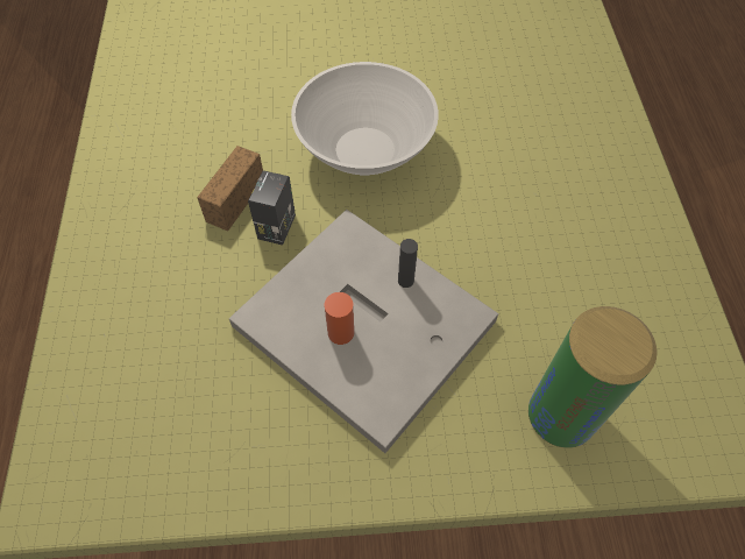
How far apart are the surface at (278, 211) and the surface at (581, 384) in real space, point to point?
0.288m
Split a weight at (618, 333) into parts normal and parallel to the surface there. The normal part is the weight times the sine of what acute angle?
90 deg
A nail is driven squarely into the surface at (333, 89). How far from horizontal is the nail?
32 deg
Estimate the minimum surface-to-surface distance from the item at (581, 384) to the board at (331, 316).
0.060m
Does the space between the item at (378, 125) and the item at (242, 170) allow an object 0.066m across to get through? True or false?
False
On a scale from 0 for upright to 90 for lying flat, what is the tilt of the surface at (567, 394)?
0 deg
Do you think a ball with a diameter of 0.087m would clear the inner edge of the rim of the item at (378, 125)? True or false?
True
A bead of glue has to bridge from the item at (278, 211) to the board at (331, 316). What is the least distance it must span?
0.024m
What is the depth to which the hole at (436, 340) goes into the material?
0.004m
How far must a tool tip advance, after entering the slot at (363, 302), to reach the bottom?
0.010m
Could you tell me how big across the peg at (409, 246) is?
0.014m
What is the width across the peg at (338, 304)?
0.022m
